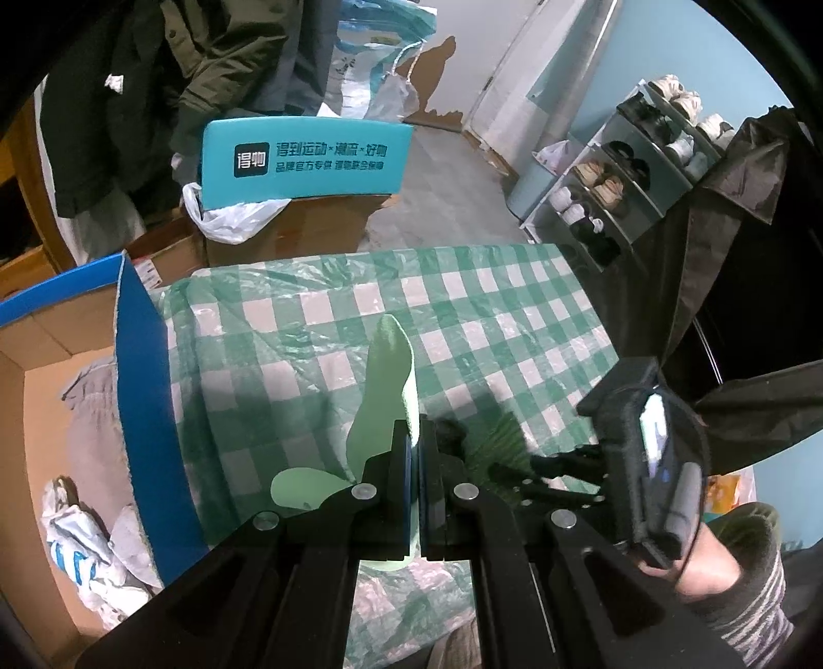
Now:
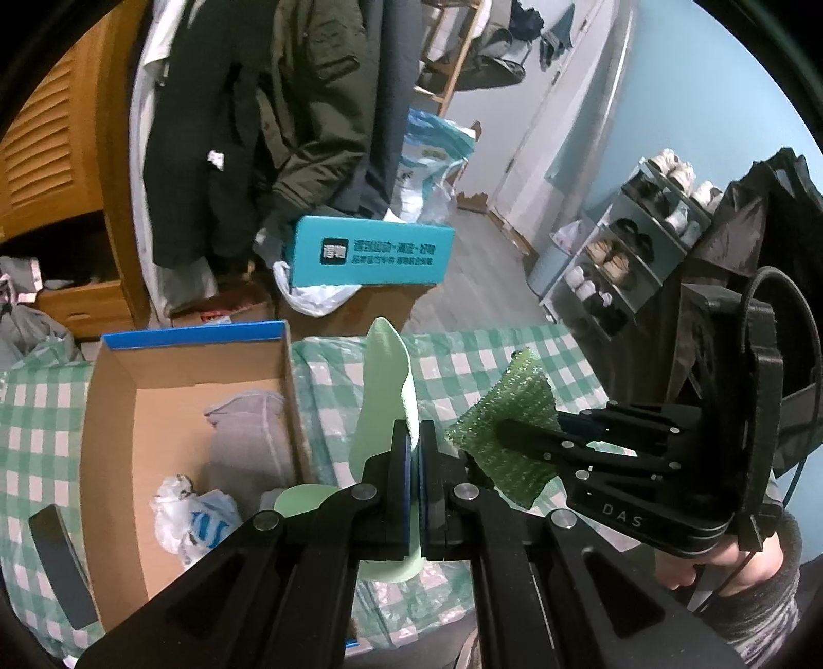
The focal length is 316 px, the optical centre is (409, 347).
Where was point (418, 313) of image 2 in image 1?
[378, 235]
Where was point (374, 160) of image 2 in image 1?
[304, 49]
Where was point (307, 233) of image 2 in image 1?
[215, 141]
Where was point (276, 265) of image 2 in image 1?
[185, 189]
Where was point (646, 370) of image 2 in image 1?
[644, 308]
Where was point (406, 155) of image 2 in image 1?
[347, 41]
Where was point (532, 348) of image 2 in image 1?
[514, 272]
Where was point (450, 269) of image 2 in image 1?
[414, 184]
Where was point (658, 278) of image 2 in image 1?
[658, 208]
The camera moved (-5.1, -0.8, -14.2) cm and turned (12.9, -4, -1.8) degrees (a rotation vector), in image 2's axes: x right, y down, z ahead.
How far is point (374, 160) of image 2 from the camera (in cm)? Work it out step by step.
Same point in image 1: (304, 49)
Lens distortion: too large to triangulate
Depth ~ 51.5 cm
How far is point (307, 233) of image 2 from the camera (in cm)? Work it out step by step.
Same point in image 1: (215, 141)
Lens distortion: too large to triangulate
Depth ~ 51.2 cm
